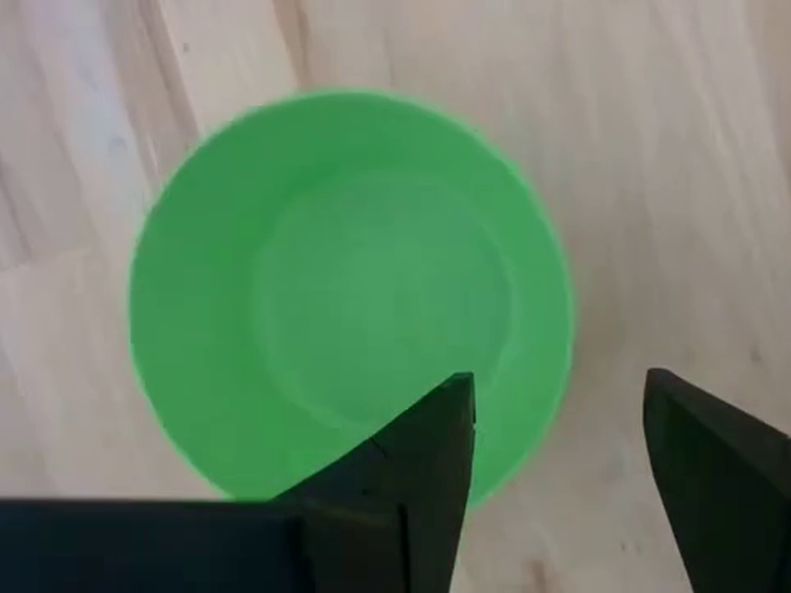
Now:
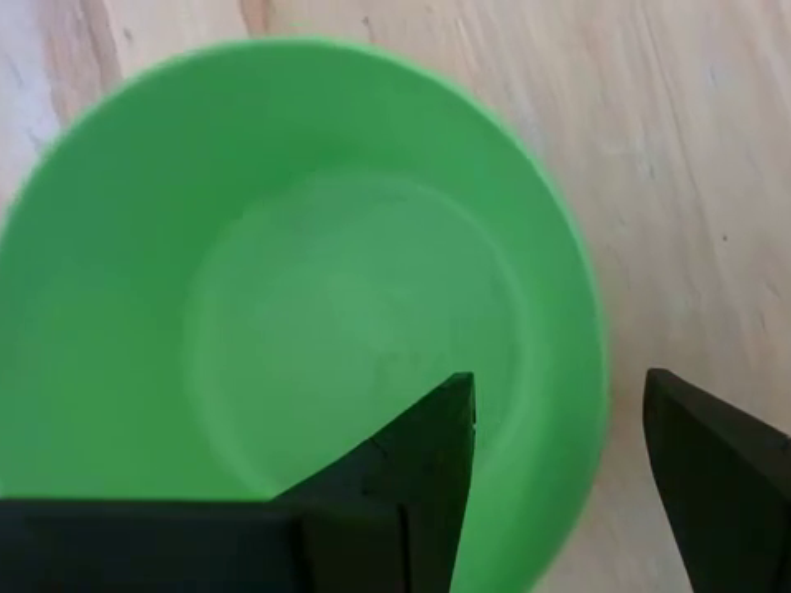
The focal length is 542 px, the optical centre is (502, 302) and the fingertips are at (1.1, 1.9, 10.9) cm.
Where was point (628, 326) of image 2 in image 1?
[587, 286]
